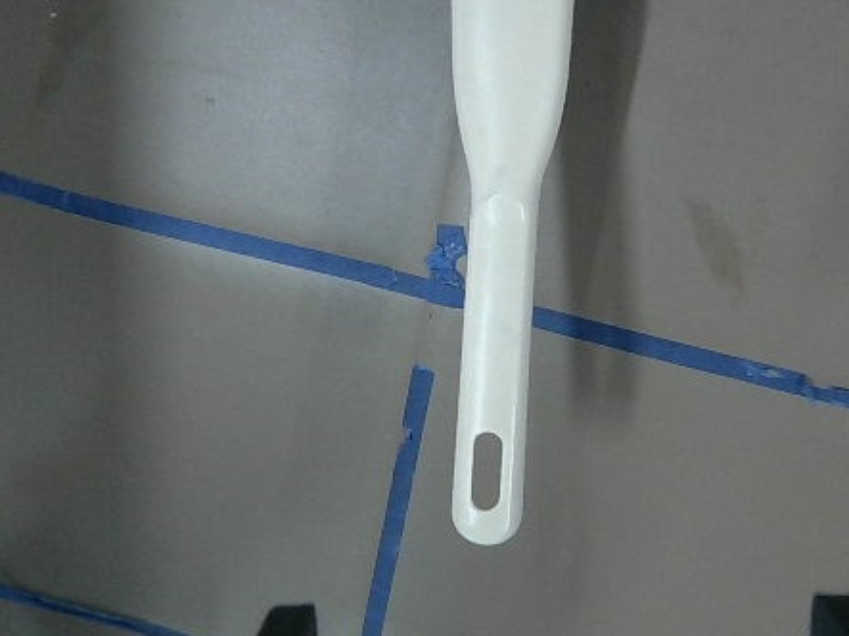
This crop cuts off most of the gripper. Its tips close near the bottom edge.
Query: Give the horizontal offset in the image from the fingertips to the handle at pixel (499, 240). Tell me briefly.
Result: My estimate is 0.4 inches to the left.
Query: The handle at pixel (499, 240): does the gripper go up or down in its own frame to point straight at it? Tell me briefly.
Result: Shift up.
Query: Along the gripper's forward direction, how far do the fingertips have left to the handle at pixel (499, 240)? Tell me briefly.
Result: 4.1 inches along the approach axis.
